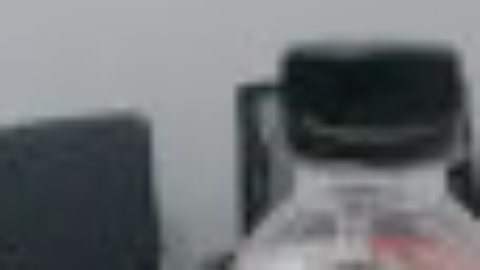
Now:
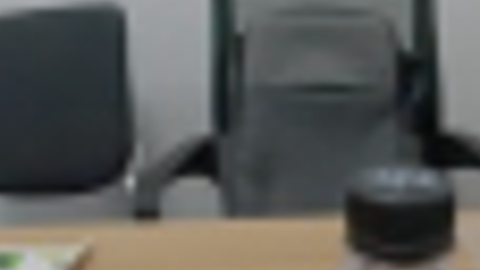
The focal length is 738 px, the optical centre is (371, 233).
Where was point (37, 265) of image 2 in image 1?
out of view
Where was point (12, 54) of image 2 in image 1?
[33, 166]
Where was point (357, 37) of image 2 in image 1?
hidden
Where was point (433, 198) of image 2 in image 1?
moved
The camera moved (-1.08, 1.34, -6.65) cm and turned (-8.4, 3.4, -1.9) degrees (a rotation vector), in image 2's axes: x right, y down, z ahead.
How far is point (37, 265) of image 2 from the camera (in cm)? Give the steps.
Match in image 1: out of view, so can't triangulate
Depth by eye ~ 59.2 cm
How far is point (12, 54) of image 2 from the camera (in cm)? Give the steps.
Match in image 1: (33, 166)
Lens distortion: too large to triangulate
Depth by eye ~ 136.3 cm
